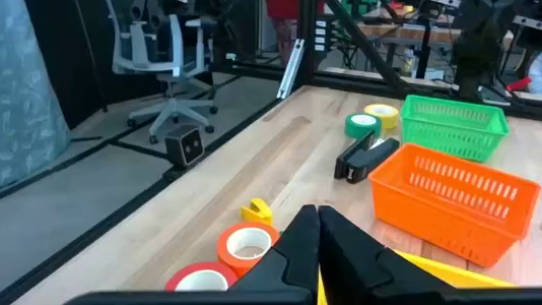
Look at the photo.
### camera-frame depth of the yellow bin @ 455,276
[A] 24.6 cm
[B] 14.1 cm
A

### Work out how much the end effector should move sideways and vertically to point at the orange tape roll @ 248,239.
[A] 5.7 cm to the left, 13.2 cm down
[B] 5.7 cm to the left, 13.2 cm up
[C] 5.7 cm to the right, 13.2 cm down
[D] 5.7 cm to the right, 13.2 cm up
A

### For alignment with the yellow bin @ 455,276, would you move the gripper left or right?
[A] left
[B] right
B

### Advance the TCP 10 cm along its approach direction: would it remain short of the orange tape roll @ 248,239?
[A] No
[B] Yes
B

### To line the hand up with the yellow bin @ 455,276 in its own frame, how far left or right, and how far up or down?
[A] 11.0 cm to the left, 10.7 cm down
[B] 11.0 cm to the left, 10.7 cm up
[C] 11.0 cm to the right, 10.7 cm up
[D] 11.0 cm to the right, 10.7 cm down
D

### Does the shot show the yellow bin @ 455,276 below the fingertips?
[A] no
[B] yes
B

